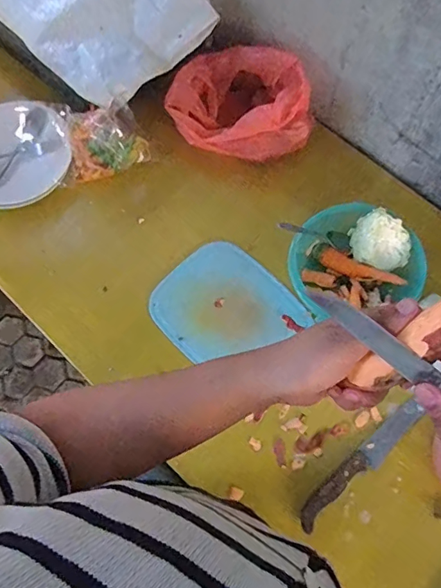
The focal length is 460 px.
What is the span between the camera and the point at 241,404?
347 millimetres

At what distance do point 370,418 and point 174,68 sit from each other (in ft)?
2.096

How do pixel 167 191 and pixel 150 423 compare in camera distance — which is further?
pixel 167 191

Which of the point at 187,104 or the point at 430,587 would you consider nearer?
the point at 430,587

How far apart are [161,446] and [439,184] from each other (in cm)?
64.9

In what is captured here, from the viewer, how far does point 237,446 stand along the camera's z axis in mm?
634

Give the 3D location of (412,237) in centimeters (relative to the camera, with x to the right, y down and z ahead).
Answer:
(27.8, -8.0, 68.0)

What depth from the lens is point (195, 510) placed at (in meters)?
0.287

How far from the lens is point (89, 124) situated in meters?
0.746

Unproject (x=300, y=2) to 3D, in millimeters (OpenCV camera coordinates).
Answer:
(120, -439, 730)

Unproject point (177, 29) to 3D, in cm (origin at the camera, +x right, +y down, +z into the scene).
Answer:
(-6.9, -42.3, 77.0)

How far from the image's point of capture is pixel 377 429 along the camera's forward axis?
0.638m

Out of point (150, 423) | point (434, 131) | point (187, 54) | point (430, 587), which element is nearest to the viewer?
point (150, 423)

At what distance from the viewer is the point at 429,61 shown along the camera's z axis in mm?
645

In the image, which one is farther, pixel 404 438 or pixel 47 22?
pixel 47 22

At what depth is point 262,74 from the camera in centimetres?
79.8

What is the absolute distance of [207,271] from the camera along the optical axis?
0.724 m

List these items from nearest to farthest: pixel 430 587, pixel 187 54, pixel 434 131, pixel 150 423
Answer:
pixel 150 423, pixel 430 587, pixel 434 131, pixel 187 54

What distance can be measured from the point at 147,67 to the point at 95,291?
371 mm

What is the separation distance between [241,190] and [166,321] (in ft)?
0.860

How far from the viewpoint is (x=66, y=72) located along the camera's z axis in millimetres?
754

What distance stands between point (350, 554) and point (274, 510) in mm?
114

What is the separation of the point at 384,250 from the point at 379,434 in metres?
0.267
